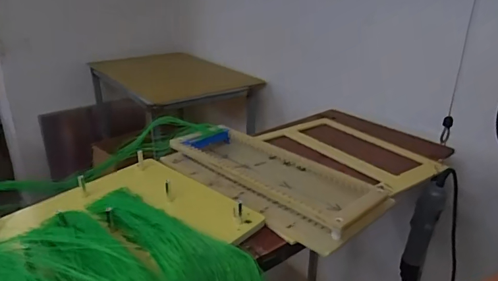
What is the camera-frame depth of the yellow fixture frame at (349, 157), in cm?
67.3
